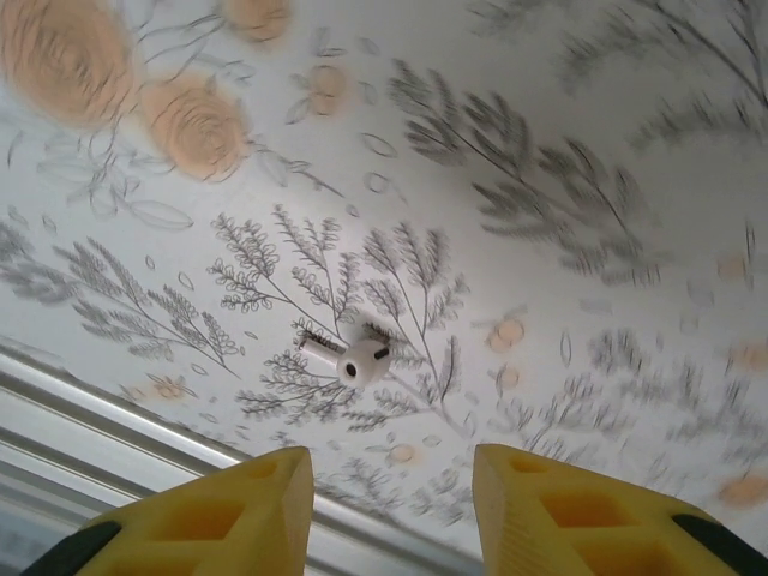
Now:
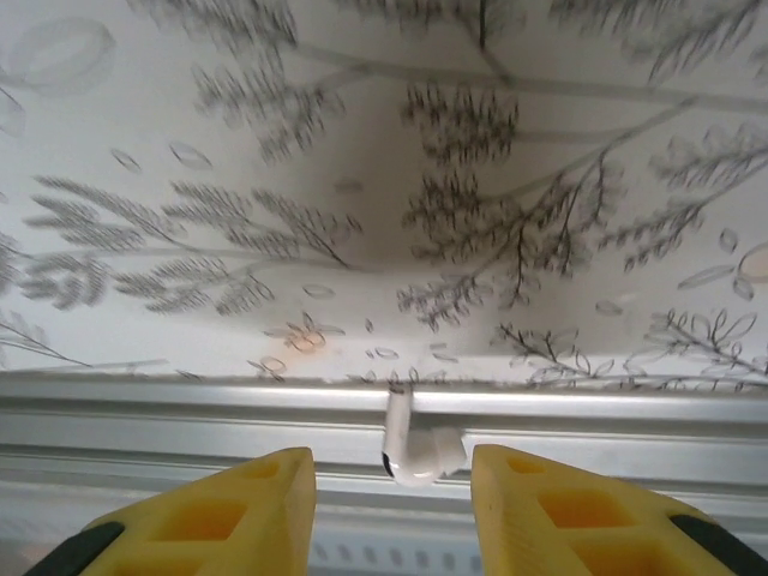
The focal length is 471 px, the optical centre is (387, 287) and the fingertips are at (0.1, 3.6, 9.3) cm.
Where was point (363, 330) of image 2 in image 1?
[206, 401]
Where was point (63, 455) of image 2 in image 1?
out of view
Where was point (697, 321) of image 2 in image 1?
[366, 468]
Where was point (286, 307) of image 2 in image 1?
[174, 368]
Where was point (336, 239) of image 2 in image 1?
[228, 352]
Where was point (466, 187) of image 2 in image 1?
[301, 363]
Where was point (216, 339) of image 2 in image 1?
[112, 362]
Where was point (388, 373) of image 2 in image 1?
[204, 430]
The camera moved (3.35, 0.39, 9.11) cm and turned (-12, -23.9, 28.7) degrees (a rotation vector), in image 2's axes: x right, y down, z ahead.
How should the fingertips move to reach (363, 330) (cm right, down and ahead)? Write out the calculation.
In image 1: (206, 401)
Lens distortion: small
Without the rotation = (206, 401) rotated by (12, 23.9, -28.7) degrees = (453, 320)
Shift in x = 453 - 363 = 90 px
Pixels from centre = 453 - 387 = 66 px
Depth = (focal length · move right - pixels from centre · move ahead) / shift = (471 · 3.35 - 66 · 9.11) / 90 = (1577.85 - 601.26) / 90 = 976.59 / 90 = 10.9 cm
Right of the camera = (x - centre x) · depth / focal length = (363 - 387) · 10.9 / 471 = -0.6 cm
Down from the camera = (y - centre y) · depth / focal length = (330 - 287) · 10.9 / 471 = 1.0 cm
Offset = (right, down, depth) - fingertips = (-0.6, 1.0, 10.9) - (0.1, 3.6, 9.3) = (-0.7, -2.6, 1.6) cm
Would the fingertips close on that exact spot? no
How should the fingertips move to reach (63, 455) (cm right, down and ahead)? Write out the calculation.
In image 1: out of view, so can't triangulate
Estimated depth ≈ 17.7 cm
Right of the camera ≈ -12.4 cm
Down from the camera ≈ 6.4 cm
Offset = (right, down, depth) - fingertips = (-12.4, 6.4, 17.7) - (0.1, 3.6, 9.3) = (-12.5, 2.8, 8.4) cm
Would the fingertips close on that exact spot? no
